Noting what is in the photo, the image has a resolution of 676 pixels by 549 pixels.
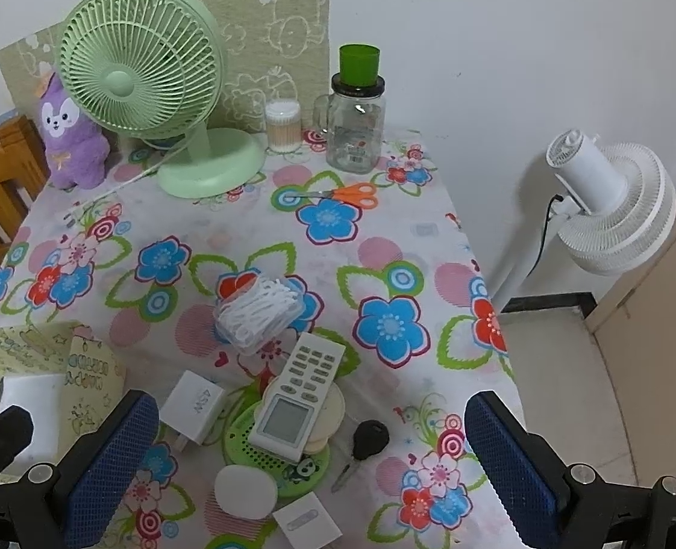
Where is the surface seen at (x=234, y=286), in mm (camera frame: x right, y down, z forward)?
(-117, 13, 409)

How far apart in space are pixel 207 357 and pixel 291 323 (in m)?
0.095

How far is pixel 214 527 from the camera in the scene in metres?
0.251

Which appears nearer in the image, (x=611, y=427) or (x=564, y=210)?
(x=564, y=210)

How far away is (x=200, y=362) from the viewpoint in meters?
0.348

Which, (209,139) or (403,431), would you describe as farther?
(209,139)

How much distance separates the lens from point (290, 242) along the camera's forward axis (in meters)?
0.452

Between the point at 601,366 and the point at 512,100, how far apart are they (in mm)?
1088

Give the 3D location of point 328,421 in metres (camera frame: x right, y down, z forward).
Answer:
(-0.007, 0.128, 0.306)

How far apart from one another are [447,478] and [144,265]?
41.8 cm

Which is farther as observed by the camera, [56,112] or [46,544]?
[56,112]

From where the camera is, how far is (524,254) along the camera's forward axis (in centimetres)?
75.3

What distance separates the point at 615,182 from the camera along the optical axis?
525mm

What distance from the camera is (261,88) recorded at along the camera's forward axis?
21.86 inches

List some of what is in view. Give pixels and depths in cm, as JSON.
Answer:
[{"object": "white standing fan", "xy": [608, 201], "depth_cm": 54.2}, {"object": "remote", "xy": [299, 397], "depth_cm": 29.7}]

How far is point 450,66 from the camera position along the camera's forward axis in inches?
21.57

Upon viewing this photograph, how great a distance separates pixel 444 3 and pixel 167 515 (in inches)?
29.44

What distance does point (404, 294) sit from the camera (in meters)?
0.410
